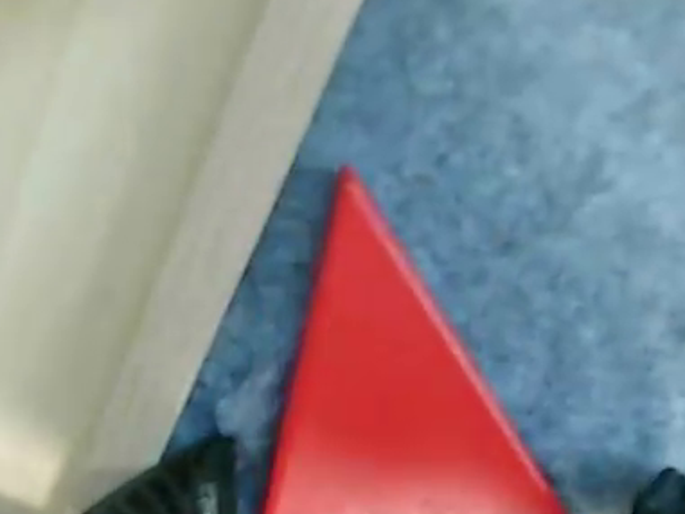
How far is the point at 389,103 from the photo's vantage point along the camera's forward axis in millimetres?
105

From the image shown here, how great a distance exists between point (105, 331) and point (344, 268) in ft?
0.111

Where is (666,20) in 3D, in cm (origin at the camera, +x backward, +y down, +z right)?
(-10.5, -2.9, 3.9)

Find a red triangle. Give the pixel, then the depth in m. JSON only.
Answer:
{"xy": [403, 475], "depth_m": 0.109}

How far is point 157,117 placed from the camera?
0.334ft

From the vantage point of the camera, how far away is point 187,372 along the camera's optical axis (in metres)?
0.107

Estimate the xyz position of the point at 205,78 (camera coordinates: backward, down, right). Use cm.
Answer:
(-10.1, -2.2, -1.7)

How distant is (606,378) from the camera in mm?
116

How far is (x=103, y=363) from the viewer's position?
0.109m

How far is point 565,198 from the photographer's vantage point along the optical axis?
0.358ft

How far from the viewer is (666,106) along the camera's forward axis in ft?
0.352

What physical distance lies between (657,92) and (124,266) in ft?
0.234

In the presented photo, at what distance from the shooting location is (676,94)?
4.21 inches

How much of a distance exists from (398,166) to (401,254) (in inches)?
0.45
